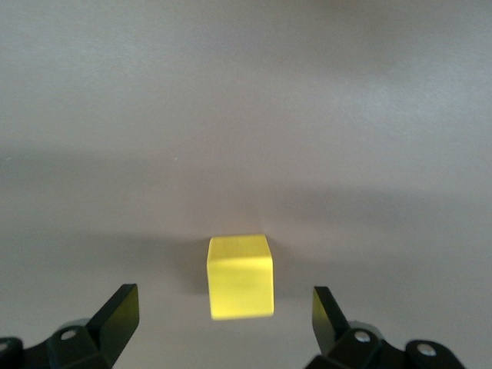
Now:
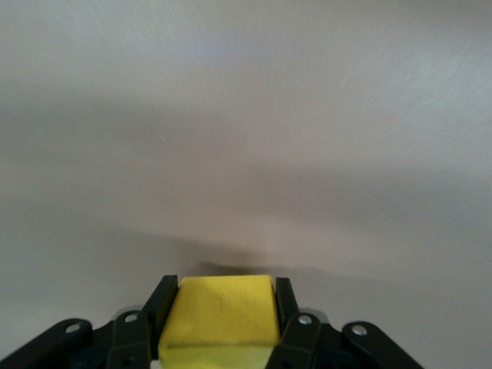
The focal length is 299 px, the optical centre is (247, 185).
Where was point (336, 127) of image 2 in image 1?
[285, 143]
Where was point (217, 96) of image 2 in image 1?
[209, 131]
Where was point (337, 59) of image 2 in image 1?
[281, 102]
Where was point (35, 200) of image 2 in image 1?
[85, 212]
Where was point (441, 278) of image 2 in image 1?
[366, 234]
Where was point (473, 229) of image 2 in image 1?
[379, 199]
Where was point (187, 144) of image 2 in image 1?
[192, 163]
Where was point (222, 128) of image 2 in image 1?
[214, 151]
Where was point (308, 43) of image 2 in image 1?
[262, 94]
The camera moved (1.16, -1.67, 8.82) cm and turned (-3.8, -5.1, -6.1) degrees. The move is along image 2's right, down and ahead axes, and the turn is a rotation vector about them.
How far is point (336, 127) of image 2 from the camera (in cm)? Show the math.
In image 1: (285, 143)
Lens distortion: small
Corrected for the turn = (285, 143) rotated by (3.8, 5.1, 6.1) degrees = (318, 128)
Disparity in x = 318 − 336 = -18 px
Pixels from centre = 318 − 247 = 71 px
Depth = (focal length × move right − pixels from centre × move ahead) / disparity = (299 × 1.16 − 71 × 8.82) / (-18) = (346.84 − 626.22) / (-18) = -279.38 / (-18) = 15.5 cm
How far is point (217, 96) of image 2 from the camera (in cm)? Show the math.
In image 1: (209, 131)
Lens distortion: small
Corrected for the turn = (209, 131) rotated by (3.8, 5.1, 6.1) degrees = (242, 108)
Disparity in x = 242 − 217 = 25 px
Pixels from centre = 242 − 247 = -5 px
Depth = (focal length × move right − pixels from centre × move ahead) / disparity = (299 × 1.16 − (-5) × 8.82) / 25 = (346.84 − (-44.1)) / 25 = 390.94 / 25 = 15.6 cm
